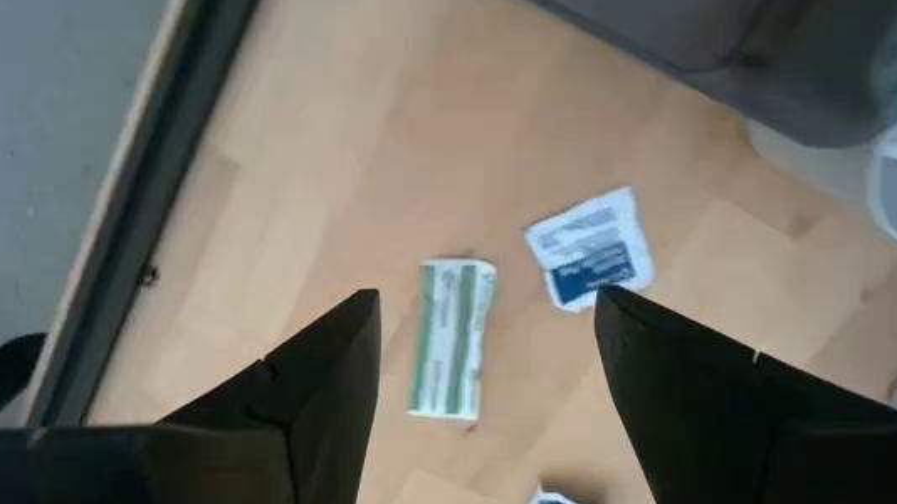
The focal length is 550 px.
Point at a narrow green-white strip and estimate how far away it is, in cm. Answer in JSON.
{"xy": [451, 338], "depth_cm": 25.8}
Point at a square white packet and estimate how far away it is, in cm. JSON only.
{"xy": [590, 246], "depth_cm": 24.3}
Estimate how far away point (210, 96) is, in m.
0.214
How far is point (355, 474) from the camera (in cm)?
8.6
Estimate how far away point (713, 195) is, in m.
0.236
